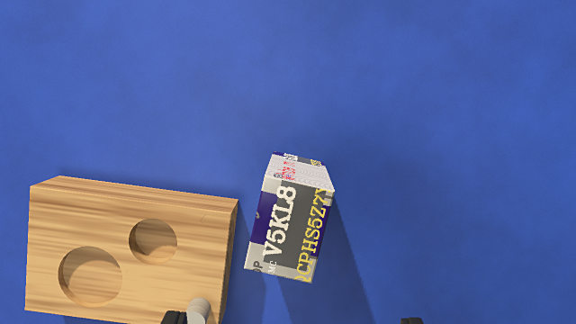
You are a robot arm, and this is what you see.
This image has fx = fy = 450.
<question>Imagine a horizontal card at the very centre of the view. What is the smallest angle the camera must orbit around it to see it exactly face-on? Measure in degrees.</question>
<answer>9°</answer>
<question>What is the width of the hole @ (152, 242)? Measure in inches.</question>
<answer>1 inch</answer>
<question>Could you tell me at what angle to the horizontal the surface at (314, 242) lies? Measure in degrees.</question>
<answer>1°</answer>
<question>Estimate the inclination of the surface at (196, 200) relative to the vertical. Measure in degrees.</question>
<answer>0°</answer>
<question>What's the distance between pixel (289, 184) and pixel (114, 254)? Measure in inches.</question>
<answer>5 inches</answer>
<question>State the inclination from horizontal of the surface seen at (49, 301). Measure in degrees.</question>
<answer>0°</answer>
